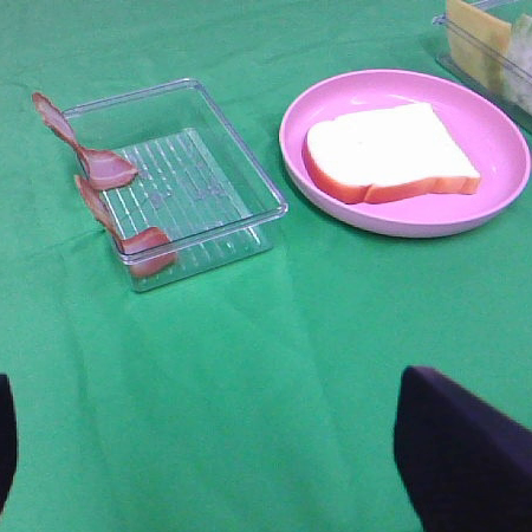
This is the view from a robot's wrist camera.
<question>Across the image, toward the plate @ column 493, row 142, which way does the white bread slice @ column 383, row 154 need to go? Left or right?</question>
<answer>Right</answer>
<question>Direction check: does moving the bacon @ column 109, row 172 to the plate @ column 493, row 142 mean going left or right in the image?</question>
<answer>Right</answer>
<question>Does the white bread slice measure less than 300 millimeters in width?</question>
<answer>Yes</answer>
